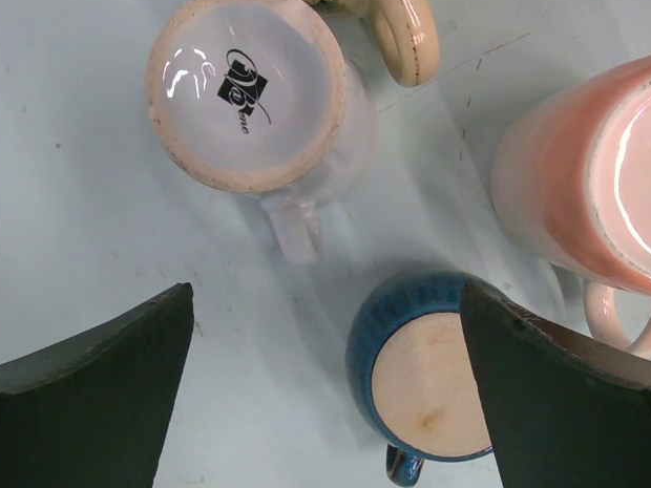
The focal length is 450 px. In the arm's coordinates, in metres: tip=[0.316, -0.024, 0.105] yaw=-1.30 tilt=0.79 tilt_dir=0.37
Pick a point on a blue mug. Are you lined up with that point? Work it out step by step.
Blue mug: at (419, 296)
Where the gripper would land if lowered straight down: (347, 256)
Gap right in the picture ≈ 0.034 m
Gap up in the picture ≈ -0.009 m
Picture right, in the arm's axes = (cos(yaw), sin(yaw)) = (cos(-1.30), sin(-1.30)) = (0.267, -0.964)
Picture up, in the arm's axes = (-sin(yaw), cos(yaw)) = (0.964, 0.267)
Move = gap right × picture right + gap up × picture up = 0.034 × (0.267, -0.964) + (-0.009) × (0.964, 0.267) = (0.000, -0.035) m
New position = tip + move = (0.316, -0.024) + (0.000, -0.035) = (0.316, -0.059) m
Length of the move = √(0.000² + (-0.035)²) = 0.035 m
Lined up (within 0.02 m)? 0.035 ≥ 0.02, so no
